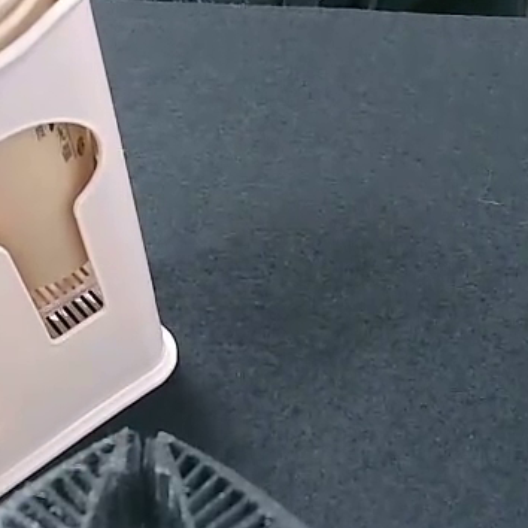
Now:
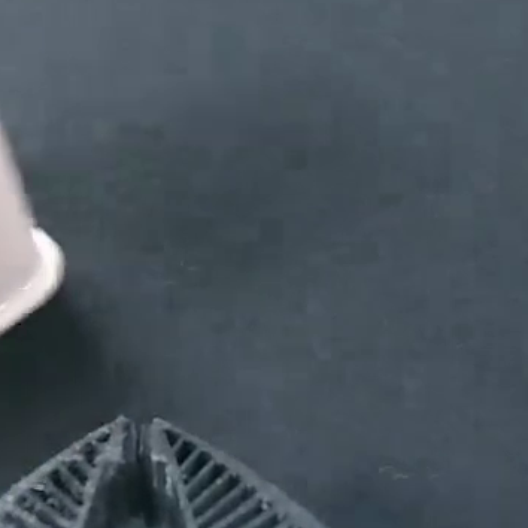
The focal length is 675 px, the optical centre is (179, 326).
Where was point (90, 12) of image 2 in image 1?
[201, 149]
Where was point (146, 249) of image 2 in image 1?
[243, 345]
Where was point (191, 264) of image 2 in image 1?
[279, 359]
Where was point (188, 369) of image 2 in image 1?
[275, 444]
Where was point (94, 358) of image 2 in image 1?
[200, 431]
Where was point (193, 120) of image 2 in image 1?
[283, 240]
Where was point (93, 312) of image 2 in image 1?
[199, 393]
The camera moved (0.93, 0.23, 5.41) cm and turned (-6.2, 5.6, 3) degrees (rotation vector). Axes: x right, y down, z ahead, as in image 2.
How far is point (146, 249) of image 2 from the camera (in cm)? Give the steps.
Match in image 1: (243, 345)
Lens distortion: small
With the camera's turn undone = (243, 345) rotated by (6.2, -5.6, -3) degrees = (176, 270)
Parallax in x = 176 - 146 = 30 px
Pixels from centre = 176 - 179 = -3 px
Depth = (focal length * move right - pixels from centre * move ahead) / parallax = (675 * 0.93 - (-3) * 5.41) / 30 = (627.75 - (-16.23)) / 30 = 643.98 / 30 = 21.5 cm
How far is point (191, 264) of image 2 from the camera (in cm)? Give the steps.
Match in image 1: (279, 359)
Lens distortion: small
With the camera's turn undone = (279, 359) rotated by (6.2, -5.6, -3) degrees = (212, 282)
Parallax in x = 212 - 191 = 21 px
Pixels from centre = 212 - 179 = 33 px
Depth = (focal length * move right - pixels from centre * move ahead) / parallax = (675 * 0.93 - 33 * 5.41) / 21 = (627.75 - 178.53) / 21 = 449.22 / 21 = 21.4 cm
